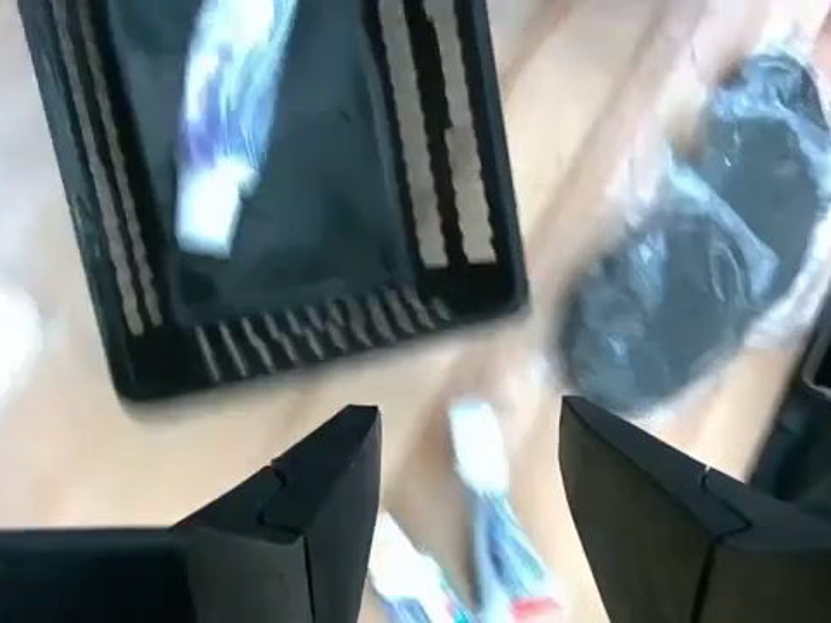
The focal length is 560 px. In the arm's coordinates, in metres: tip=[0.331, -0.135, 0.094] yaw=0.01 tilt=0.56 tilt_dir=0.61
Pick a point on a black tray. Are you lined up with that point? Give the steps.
Black tray: pixel (257, 346)
Going straight down, the gripper lands at: (355, 374)
Error right in the image ≈ -0.025 m
Error up in the image ≈ 0.007 m
Image right, in the arm's axes = (cos(yaw), sin(yaw)) = (cos(0.01), sin(0.01)) = (1.000, 0.010)
Image up, in the arm's axes = (-sin(yaw), cos(yaw)) = (-0.010, 1.000)
Move = error right × image right + error up × image up = -0.025 × (1.000, 0.010) + 0.007 × (-0.010, 1.000) = (-0.025, 0.007) m
Goal = tip + move = (0.331, -0.135) + (-0.025, 0.007) = (0.306, -0.128) m
Distance to move = √((-0.025)² + 0.007²) = 0.026 m
Lined up (within 0.02 m)? 0.026 ≥ 0.02, so no
